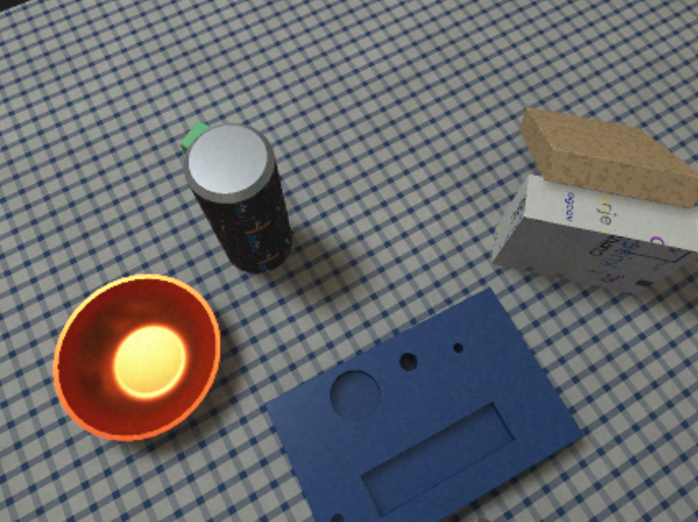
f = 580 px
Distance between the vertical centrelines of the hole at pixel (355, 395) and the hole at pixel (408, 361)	43 mm
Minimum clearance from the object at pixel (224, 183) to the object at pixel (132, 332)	35 mm
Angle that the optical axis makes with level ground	70°
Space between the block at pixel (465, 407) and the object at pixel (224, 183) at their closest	90 mm
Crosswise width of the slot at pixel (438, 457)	27 mm
